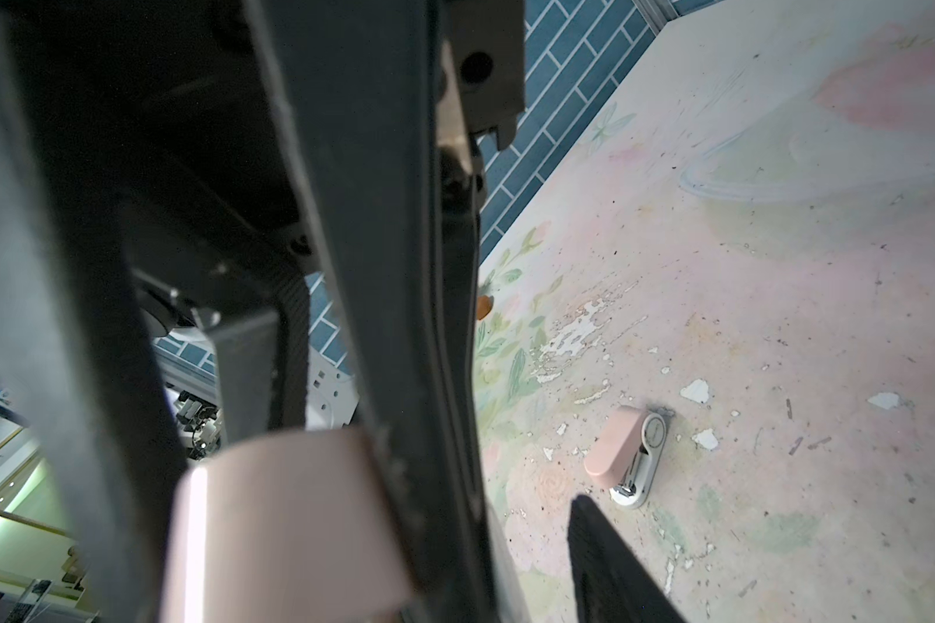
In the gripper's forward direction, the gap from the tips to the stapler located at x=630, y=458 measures 5.4 in.
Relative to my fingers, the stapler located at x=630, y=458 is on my right.
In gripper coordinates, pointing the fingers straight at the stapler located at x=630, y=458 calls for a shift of 4.7 in to the right and 5.4 in down.
